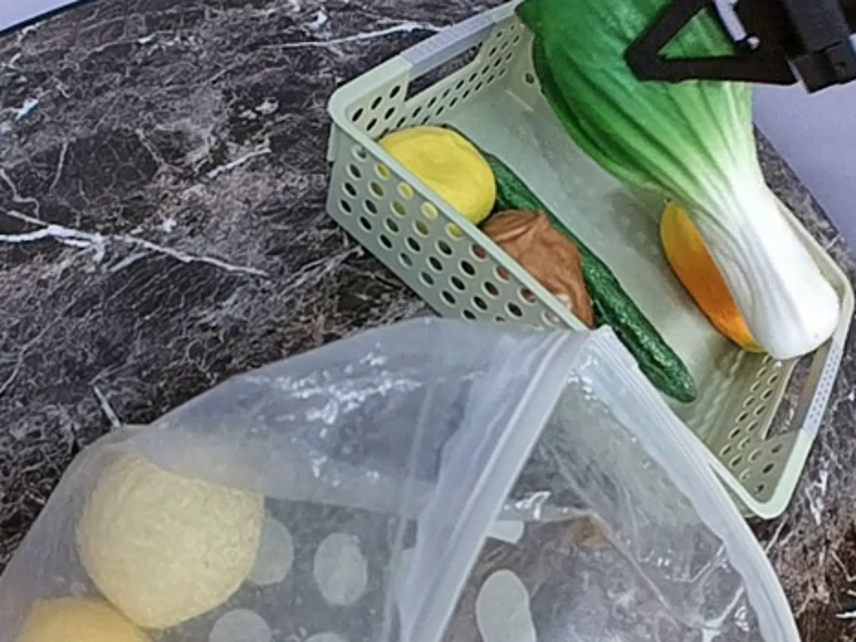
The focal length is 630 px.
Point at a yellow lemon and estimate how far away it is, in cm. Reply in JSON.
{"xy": [440, 158], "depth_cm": 30.9}
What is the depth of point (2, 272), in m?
0.289
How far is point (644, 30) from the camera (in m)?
0.245
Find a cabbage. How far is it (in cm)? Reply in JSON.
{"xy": [677, 140], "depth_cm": 26.6}
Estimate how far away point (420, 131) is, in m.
0.316
